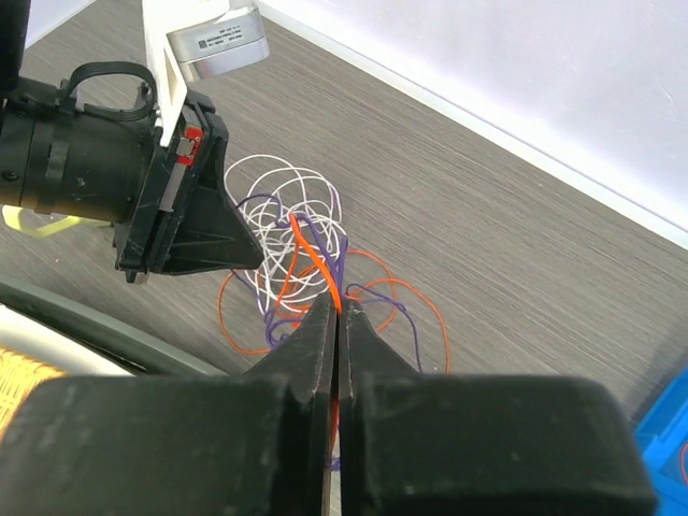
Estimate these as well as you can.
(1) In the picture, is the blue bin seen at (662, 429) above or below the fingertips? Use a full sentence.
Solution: The blue bin seen at (662, 429) appears below the fingertips in the picture.
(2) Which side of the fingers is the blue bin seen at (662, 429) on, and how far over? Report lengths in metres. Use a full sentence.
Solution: The horizontal offset in the image from the tool tip to the blue bin seen at (662, 429) is 0.25 metres right.
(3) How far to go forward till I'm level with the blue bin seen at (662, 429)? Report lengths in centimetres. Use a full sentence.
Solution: The fingertips would come level with the blue bin seen at (662, 429) after a forward move of 3 centimetres.
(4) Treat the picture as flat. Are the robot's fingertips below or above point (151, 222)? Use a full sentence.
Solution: The robot's fingertips appear below point (151, 222) in the picture.
